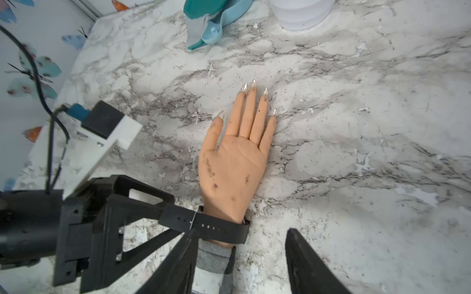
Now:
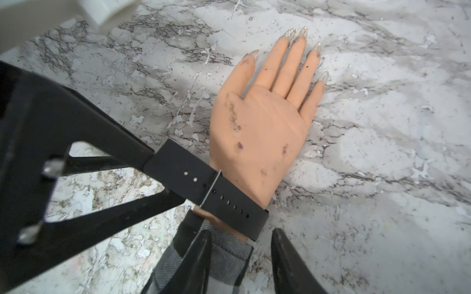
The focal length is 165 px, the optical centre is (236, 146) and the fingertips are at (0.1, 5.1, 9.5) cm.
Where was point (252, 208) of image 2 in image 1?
[227, 226]
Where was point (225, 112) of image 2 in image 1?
[203, 166]
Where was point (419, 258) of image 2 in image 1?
[367, 235]
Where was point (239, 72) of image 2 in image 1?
[210, 134]
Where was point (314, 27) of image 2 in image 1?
[266, 69]
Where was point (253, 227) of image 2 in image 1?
[233, 237]
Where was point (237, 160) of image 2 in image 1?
[214, 196]
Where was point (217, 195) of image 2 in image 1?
[200, 224]
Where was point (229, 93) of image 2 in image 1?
[205, 152]
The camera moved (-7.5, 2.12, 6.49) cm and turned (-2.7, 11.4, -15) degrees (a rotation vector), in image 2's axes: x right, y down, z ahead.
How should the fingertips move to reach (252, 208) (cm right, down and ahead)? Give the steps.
Match in image 1: (227, 226)
Lens distortion: small
With the camera's turn undone = (227, 226) rotated by (2.7, -11.4, 15) degrees = (174, 210)
Shift in x = 174 − 252 = -78 px
Pixels from centre = 174 − 236 = -62 px
Depth = (focal length × move right − pixels from centre × move ahead) ÷ shift = (165 × (-7.5) − (-62) × 6.49) ÷ (-78) = (-1237.5 − (-402.38)) ÷ (-78) = -835.12 ÷ (-78) = 10.7 cm
Right of the camera ≈ 1.0 cm
Down from the camera ≈ 3.8 cm
From the fingertips = (right, down, depth) − fingertips = (1.0, 3.8, 10.7) − (0.1, 5.1, 9.5) = (0.9, -1.3, 1.2) cm
Between the fingers? no
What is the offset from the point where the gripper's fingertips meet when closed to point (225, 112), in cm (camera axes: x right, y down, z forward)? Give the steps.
Match in image 1: (203, 166)
Lens distortion: small
With the camera's turn undone = (203, 166) rotated by (2.7, -11.4, 15) degrees = (164, 145)
Shift in x = 164 − 225 = -61 px
Pixels from centre = 164 − 236 = -72 px
Depth = (focal length × move right − pixels from centre × move ahead) ÷ shift = (165 × (-7.5) − (-72) × 6.49) ÷ (-61) = (-1237.5 − (-467.28)) ÷ (-61) = -770.22 ÷ (-61) = 12.6 cm
Right of the camera ≈ -0.9 cm
Down from the camera ≈ -2.4 cm
From the fingertips = (right, down, depth) − fingertips = (-0.9, -2.4, 12.6) − (0.1, 5.1, 9.5) = (-1.0, -7.5, 3.1) cm
Between the fingers? no
